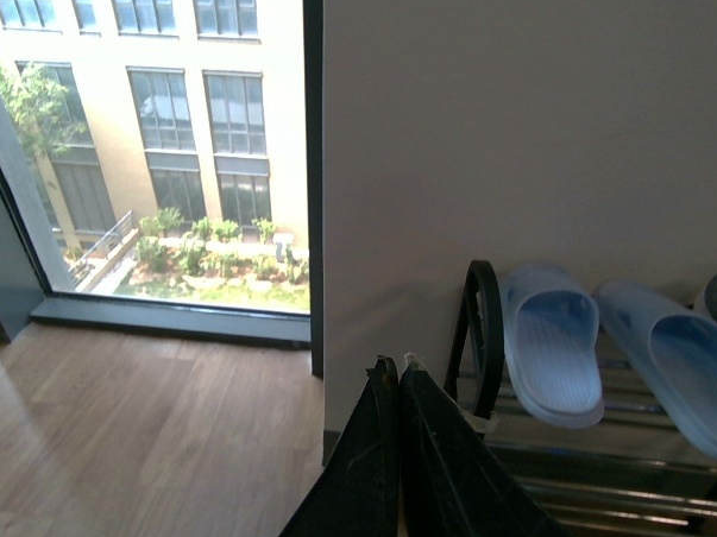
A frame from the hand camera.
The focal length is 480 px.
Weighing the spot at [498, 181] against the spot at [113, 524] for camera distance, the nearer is the spot at [498, 181].
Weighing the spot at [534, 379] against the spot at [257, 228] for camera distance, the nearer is the spot at [534, 379].
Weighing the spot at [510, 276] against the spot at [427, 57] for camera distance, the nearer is the spot at [427, 57].
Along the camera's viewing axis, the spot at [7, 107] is 108.4 cm out.
